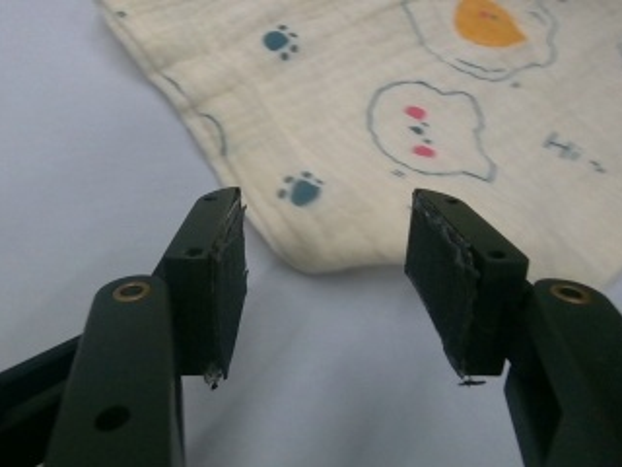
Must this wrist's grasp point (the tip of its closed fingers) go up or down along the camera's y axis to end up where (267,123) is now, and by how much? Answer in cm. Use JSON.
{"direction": "up", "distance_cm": 4.4}

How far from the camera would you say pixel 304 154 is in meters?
0.156

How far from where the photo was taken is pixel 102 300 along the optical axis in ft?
0.231

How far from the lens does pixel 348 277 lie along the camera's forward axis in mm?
142

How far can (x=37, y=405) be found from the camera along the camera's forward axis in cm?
6.2

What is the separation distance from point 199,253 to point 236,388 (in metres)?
0.060

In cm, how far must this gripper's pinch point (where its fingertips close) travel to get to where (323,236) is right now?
3.3

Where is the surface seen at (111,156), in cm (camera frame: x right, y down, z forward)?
(-7.2, -2.8, 15.1)

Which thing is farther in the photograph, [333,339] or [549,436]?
[333,339]

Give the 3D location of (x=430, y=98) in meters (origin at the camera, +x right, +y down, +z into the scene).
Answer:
(0.049, -0.055, 0.174)

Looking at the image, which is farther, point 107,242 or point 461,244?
point 107,242

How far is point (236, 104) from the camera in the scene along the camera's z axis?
16.4 centimetres

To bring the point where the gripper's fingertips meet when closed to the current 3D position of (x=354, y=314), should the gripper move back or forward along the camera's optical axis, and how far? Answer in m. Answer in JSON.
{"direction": "forward", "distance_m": 0.025}

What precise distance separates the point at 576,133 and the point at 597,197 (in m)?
0.030

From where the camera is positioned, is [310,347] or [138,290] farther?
[310,347]

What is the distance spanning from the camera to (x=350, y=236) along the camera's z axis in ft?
0.477

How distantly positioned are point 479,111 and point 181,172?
121mm

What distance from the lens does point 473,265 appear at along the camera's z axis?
80 mm

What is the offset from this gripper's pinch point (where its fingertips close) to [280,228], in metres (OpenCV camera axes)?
(-0.017, -0.004, 0.033)

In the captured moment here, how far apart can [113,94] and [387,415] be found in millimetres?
152

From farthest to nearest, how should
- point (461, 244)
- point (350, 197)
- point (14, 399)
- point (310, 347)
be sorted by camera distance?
1. point (350, 197)
2. point (310, 347)
3. point (461, 244)
4. point (14, 399)

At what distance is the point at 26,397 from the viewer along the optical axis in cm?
6.3

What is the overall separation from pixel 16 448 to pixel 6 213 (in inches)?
4.11

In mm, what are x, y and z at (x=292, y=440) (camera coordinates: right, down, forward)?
(-5, 59, 119)

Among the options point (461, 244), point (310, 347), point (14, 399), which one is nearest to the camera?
point (14, 399)

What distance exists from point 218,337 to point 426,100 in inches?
5.34

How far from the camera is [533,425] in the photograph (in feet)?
0.225
